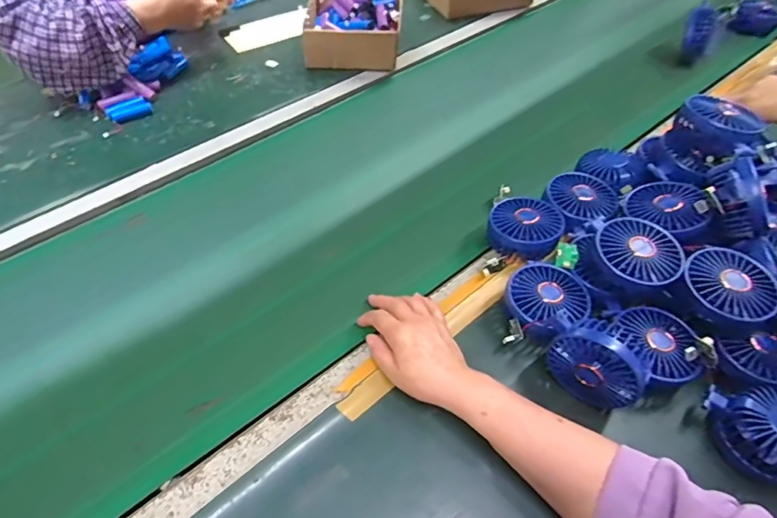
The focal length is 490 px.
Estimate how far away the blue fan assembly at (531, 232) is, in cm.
62.4
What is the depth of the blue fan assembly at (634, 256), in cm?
54.0
